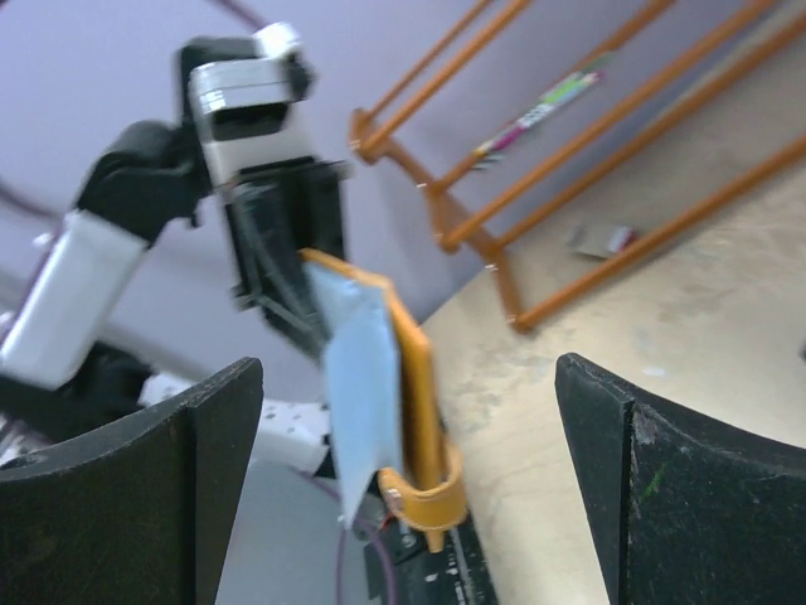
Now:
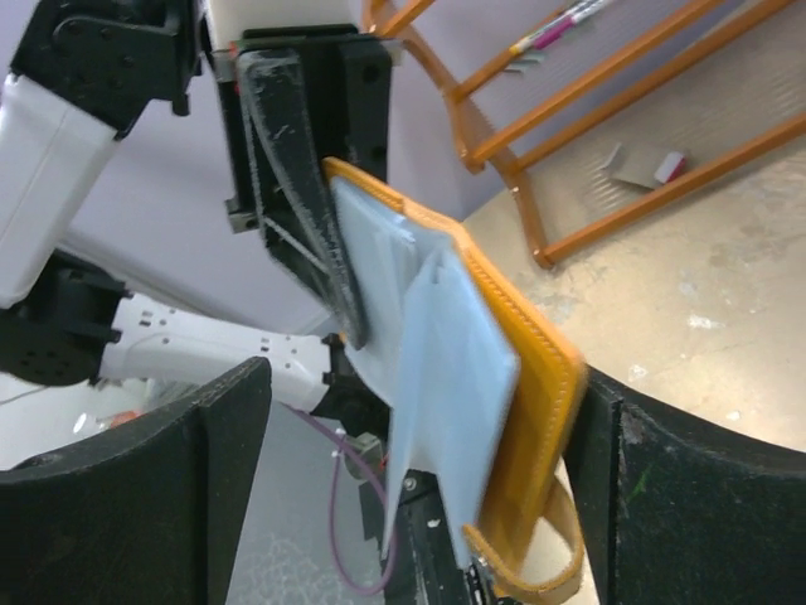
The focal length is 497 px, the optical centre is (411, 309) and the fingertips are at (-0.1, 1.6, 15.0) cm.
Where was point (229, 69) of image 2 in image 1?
[231, 196]
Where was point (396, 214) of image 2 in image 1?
[349, 279]
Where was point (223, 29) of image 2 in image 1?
[229, 170]
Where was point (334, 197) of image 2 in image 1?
[309, 274]
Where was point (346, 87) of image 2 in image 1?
[312, 199]
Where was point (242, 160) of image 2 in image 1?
[242, 257]
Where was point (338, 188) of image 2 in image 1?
[311, 268]
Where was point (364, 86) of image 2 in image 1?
[324, 196]
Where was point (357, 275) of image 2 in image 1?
[328, 330]
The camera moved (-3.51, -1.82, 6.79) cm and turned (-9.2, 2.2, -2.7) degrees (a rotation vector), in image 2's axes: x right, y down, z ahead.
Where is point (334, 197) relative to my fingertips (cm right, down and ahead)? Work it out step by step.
Match in image 1: (309, 274)
Lens distortion: small
Corrected for the turn = (309, 274) rotated by (9.2, -2.2, 2.7) degrees = (290, 186)
Shift in x = 290 − 334 = -44 px
Pixels from centre = 290 − 411 = -121 px
Depth = (focal length × move right − pixels from centre × move ahead) / shift = (497 × (-3.51) − (-121) × 6.79) / (-44) = (-1744.47 − (-821.59)) / (-44) = -922.88 / (-44) = 21.0 cm
Right of the camera = (x − centre x) × depth / focal length = (334 − 411) × 21.0 / 497 = -3.3 cm
Down from the camera = (y − centre y) × depth / focal length = (197 − 309) × 21.0 / 497 = -4.7 cm
Offset = (right, down, depth) − fingertips = (-3.3, -4.7, 21.0) − (-0.1, 1.6, 15.0) = (-3.2, -6.3, 6.0) cm
Is that point where the fingertips would close? no
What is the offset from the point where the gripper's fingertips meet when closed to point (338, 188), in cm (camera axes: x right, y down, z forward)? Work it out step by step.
Match in image 1: (311, 268)
Lens distortion: small
Corrected for the turn = (311, 268) rotated by (9.2, -2.2, 2.7) degrees = (292, 180)
Shift in x = 292 − 338 = -46 px
Pixels from centre = 292 − 411 = -119 px
Depth = (focal length × move right − pixels from centre × move ahead) / shift = (497 × (-3.51) − (-119) × 6.79) / (-46) = (-1744.47 − (-808.01)) / (-46) = -936.46 / (-46) = 20.4 cm
Right of the camera = (x − centre x) × depth / focal length = (338 − 411) × 20.4 / 497 = -3.0 cm
Down from the camera = (y − centre y) × depth / focal length = (188 − 309) × 20.4 / 497 = -5.0 cm
Offset = (right, down, depth) − fingertips = (-3.0, -5.0, 20.4) − (-0.1, 1.6, 15.0) = (-2.9, -6.6, 5.4) cm
Is that point where the fingertips would close? no
